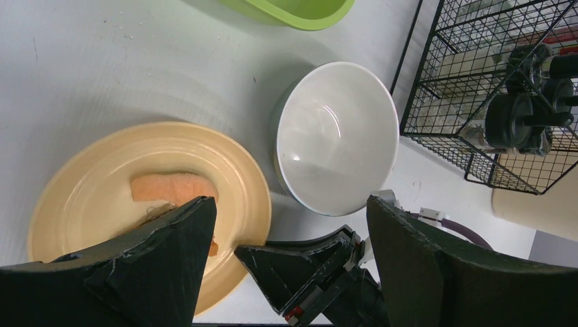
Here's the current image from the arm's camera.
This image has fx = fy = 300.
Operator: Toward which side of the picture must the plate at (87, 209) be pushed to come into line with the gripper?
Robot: right
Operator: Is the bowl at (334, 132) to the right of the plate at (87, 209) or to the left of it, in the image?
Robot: right
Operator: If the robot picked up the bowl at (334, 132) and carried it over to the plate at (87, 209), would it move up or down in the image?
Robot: down
